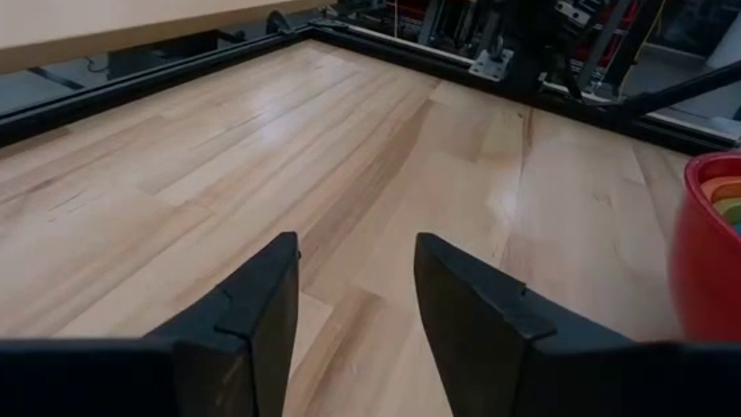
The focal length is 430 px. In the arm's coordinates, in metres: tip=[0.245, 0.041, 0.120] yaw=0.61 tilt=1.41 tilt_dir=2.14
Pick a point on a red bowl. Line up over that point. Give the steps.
Red bowl: at (709, 256)
Spot straight below the gripper: below the picture
Error right in the picture ≈ 0.194 m
Error up in the picture ≈ 0.084 m
Picture right, in the arm's axes = (cos(yaw), sin(yaw)) = (cos(0.61), sin(0.61)) = (0.820, 0.573)
Picture up, in the arm's axes = (-sin(yaw), cos(yaw)) = (-0.573, 0.820)
Move = error right · picture right + error up · picture up = 0.194 · (0.820, 0.573) + 0.084 · (-0.573, 0.820) = (0.111, 0.180) m
Goal = tip + move = (0.245, 0.041) + (0.111, 0.180) = (0.356, 0.221) m
Distance to move = √(0.111² + 0.180²) = 0.211 m
Lined up before the move (within 0.02 m)? 0.211 ≥ 0.02, so no
